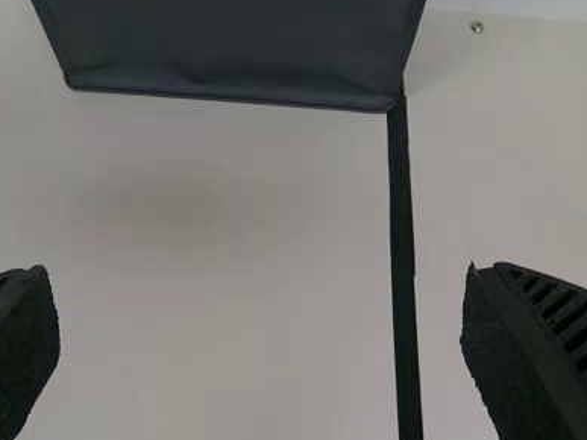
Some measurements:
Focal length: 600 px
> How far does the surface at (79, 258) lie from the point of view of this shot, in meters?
0.463
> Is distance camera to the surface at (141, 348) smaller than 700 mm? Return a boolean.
True
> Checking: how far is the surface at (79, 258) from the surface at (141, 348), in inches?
3.5
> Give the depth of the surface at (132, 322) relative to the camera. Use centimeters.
44.2
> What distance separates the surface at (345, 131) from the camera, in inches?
20.9
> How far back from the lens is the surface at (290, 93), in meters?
0.534
